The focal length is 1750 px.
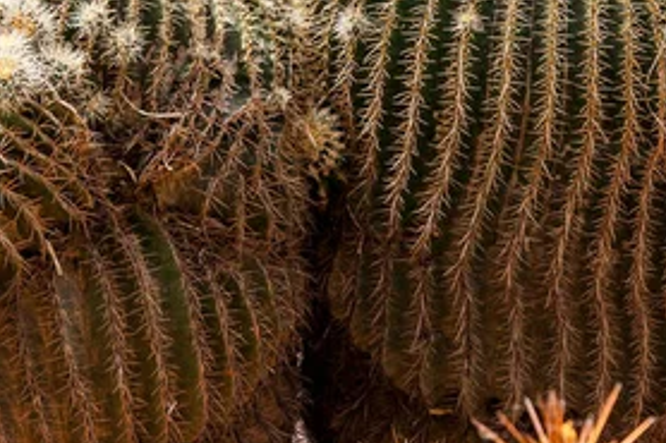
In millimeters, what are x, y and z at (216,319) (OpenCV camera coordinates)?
(-184, 156, 2786)

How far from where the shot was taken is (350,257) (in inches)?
119

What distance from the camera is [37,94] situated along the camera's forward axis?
2.67 meters

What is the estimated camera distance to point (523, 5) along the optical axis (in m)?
2.93

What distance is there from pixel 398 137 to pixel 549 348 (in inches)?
17.5

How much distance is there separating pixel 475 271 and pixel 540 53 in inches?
15.1

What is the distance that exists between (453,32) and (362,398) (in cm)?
69

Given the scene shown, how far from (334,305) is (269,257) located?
0.22m

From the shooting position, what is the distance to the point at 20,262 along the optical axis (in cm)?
266

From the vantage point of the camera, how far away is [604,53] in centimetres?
291

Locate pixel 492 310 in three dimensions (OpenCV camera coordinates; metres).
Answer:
(0.27, 0.15, 2.97)

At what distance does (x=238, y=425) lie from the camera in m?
2.95

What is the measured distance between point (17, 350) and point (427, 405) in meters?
0.75

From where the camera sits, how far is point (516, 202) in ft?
9.55

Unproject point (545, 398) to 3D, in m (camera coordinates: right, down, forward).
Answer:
(0.37, 0.31, 3.05)

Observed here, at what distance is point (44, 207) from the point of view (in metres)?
2.68

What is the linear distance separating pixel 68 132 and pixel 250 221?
35 centimetres

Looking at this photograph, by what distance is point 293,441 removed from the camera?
3131mm
